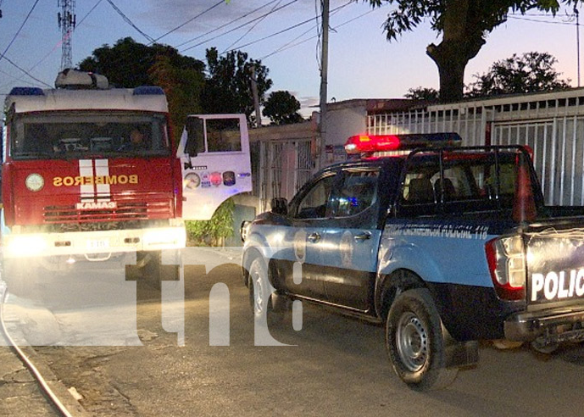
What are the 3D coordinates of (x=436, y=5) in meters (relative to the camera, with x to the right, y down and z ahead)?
(3.07, -4.30, 16.15)

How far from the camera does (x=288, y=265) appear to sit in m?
7.78

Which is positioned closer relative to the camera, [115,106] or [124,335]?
[124,335]

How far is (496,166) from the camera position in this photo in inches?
275

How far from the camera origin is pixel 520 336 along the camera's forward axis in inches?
200

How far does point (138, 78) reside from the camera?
140 ft

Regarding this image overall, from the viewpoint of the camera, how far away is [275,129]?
1708 centimetres

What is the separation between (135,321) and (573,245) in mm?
5096

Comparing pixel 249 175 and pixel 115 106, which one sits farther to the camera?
pixel 249 175

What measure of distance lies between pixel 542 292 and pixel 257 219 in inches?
160

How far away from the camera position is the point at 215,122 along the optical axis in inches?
713

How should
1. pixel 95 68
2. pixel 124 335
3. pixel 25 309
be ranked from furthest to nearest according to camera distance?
pixel 95 68 > pixel 25 309 > pixel 124 335

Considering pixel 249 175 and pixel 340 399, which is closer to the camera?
pixel 340 399

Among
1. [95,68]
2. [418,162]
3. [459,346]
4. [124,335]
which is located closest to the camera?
[459,346]

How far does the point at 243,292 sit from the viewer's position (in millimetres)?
10477

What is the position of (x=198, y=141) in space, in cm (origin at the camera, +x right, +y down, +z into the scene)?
(-137, -99, 1120)

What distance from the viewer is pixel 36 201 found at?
31.3ft

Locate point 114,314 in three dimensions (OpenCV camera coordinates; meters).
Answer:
(-2.13, 1.26, 9.12)

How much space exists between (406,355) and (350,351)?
1267mm

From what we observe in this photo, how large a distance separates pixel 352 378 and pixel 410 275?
1.05 meters

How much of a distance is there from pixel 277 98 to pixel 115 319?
35.1m

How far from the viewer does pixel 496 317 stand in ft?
17.0

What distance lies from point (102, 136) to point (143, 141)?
1.77ft
